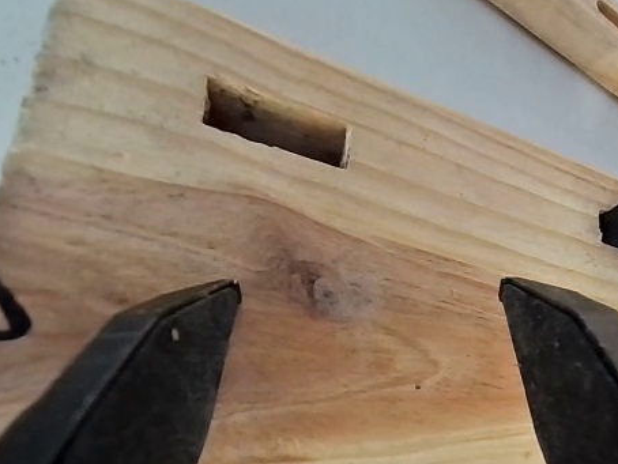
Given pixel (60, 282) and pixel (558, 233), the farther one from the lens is pixel (558, 233).
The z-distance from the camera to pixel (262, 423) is 9.5 centimeters.
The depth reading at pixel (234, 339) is 9.9 centimeters.
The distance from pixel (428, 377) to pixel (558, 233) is 7.7 centimeters.
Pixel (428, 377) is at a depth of 11.0 centimeters.
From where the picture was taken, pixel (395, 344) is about 11.0 centimeters away.
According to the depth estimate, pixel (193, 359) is 7.9 centimeters from the camera.
